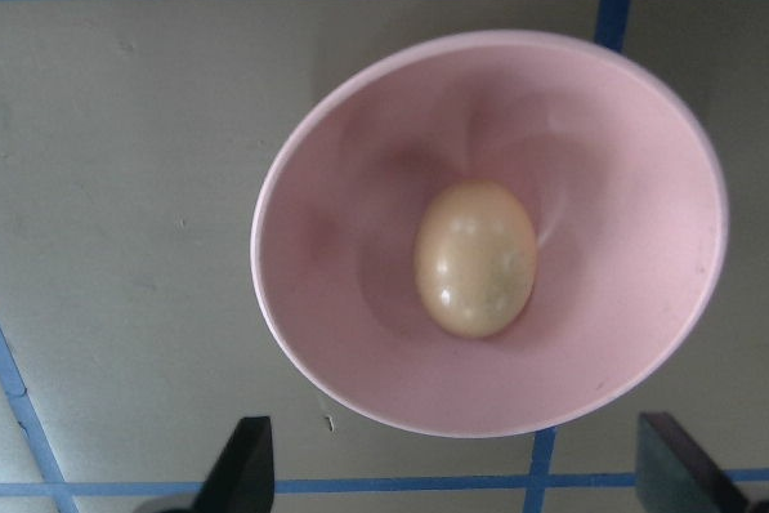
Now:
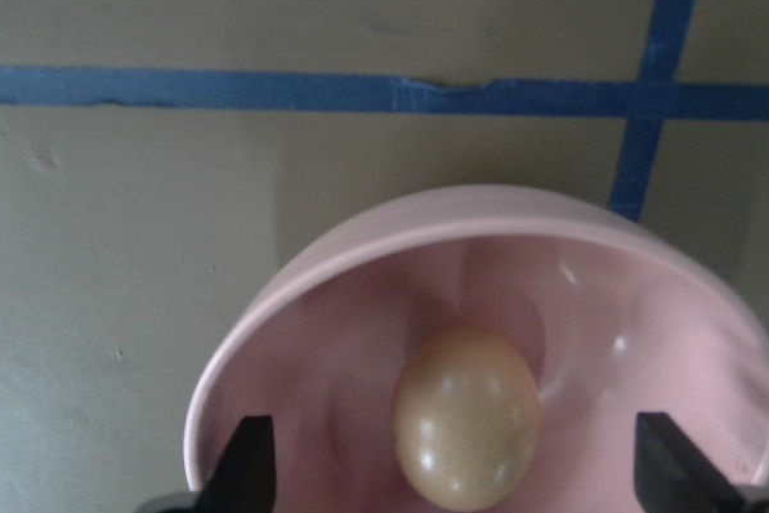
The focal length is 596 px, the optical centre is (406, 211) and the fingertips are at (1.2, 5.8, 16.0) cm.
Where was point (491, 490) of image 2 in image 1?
[494, 318]
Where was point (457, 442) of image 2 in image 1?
[466, 274]
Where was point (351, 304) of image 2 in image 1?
[376, 168]
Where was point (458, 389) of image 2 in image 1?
[465, 229]
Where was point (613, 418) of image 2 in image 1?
[600, 262]
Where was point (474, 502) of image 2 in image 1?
[481, 329]
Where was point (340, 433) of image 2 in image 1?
[370, 284]
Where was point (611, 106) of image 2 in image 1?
out of view
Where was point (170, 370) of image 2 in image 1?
[225, 238]
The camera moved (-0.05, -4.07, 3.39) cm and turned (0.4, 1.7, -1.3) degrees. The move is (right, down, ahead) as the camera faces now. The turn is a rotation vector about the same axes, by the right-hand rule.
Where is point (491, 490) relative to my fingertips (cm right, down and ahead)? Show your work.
Match in image 1: (494, 318)
Lens distortion: small
Without the rotation = (494, 318) rotated by (-0.4, -1.7, 1.3) degrees = (474, 324)
Shift in y = 324 - 490 = -166 px
Pixels from centre = 324 - 211 = 113 px
Depth = (focal length * move down - pixels from centre * move ahead) / shift = (596 * (-4.07) - 113 * 3.39) / (-166) = (-2425.72 - 383.07) / (-166) = -2808.79 / (-166) = 16.9 cm
Right of the camera = (x - centre x) * depth / focal length = (491 - 406) * 16.9 / 596 = 2.4 cm
Down from the camera = (y - centre y) * depth / focal length = (490 - 211) * 16.9 / 596 = 7.9 cm
From the fingertips = (right, down, depth) - fingertips = (2.4, 7.9, 16.9) - (1.2, 5.8, 16.0) = (1.2, 2.1, 0.9) cm
Between the fingers? no
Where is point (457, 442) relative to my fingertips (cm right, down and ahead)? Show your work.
Match in image 1: (466, 274)
Lens distortion: small
Without the rotation = (466, 274) rotated by (-0.4, -1.7, 1.3) degrees = (447, 279)
Shift in y = 279 - 442 = -163 px
Pixels from centre = 279 - 211 = 68 px
Depth = (focal length * move down - pixels from centre * move ahead) / shift = (596 * (-4.07) - 68 * 3.39) / (-163) = (-2425.72 - 230.52) / (-163) = -2656.24 / (-163) = 16.3 cm
Right of the camera = (x - centre x) * depth / focal length = (457 - 406) * 16.3 / 596 = 1.4 cm
Down from the camera = (y - centre y) * depth / focal length = (442 - 211) * 16.3 / 596 = 6.3 cm
From the fingertips = (right, down, depth) - fingertips = (1.4, 6.3, 16.3) - (1.2, 5.8, 16.0) = (0.2, 0.5, 0.3) cm
Between the fingers? yes
